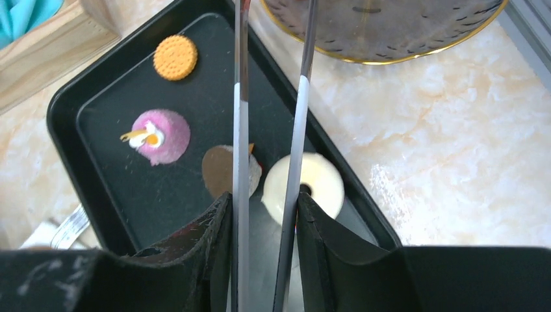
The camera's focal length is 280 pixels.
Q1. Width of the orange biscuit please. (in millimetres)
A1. The orange biscuit: about 49 mm.

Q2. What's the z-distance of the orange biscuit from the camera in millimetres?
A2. Estimated at 294 mm.

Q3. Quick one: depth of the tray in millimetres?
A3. 297 mm or so.

